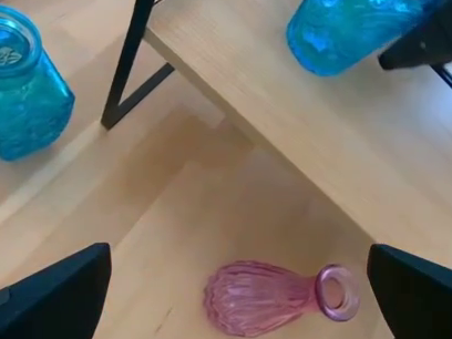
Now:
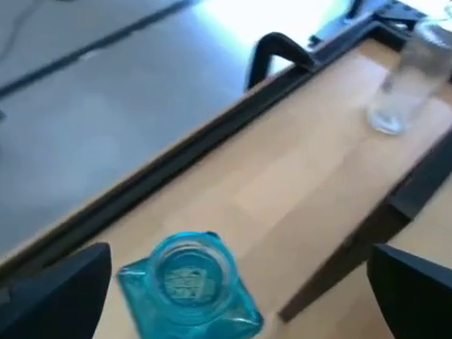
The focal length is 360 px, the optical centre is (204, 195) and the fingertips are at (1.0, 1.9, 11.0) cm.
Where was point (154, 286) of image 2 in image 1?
out of view
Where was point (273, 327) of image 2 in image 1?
[96, 132]
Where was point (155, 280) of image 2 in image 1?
out of view
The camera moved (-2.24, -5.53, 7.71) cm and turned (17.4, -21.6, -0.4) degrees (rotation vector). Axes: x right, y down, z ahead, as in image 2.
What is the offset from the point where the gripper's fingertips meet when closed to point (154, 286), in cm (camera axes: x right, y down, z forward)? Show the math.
In image 1: out of view, so can't triangulate
Depth ≈ 17.6 cm
Right of the camera = (x − centre x) × depth / focal length = (154 − 204) × 17.6 / 360 = -2.4 cm
Down from the camera = (y − centre y) × depth / focal length = (286 − 195) × 17.6 / 360 = 4.4 cm
From the fingertips = (right, down, depth) − fingertips = (-2.4, 4.4, 17.6) − (1.0, 1.9, 11.0) = (-3.4, 2.5, 6.6) cm
Would closing now pinch that exact spot? no
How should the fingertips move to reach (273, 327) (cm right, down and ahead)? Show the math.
In image 1: (96, 132)
Lens distortion: small
With the camera's turn undone = (96, 132) rotated by (-17.4, 21.6, 0.4) degrees = (236, 244)
Parallax in y = 244 − 327 = -83 px
Pixels from centre = 244 − 195 = 49 px
Depth = (focal length × move down − pixels from centre × move ahead) / parallax = (360 × (-5.53) − 49 × 7.71) / (-83) = (-1990.8 − 377.79) / (-83) = -2368.59 / (-83) = 28.5 cm
Right of the camera = (x − centre x) × depth / focal length = (273 − 204) × 28.5 / 360 = 5.5 cm
Down from the camera = (y − centre y) × depth / focal length = (327 − 195) × 28.5 / 360 = 10.4 cm
From the fingertips = (right, down, depth) − fingertips = (5.5, 10.4, 28.5) − (1.0, 1.9, 11.0) = (4.5, 8.5, 17.5) cm
Would closing now pinch that exact spot? no
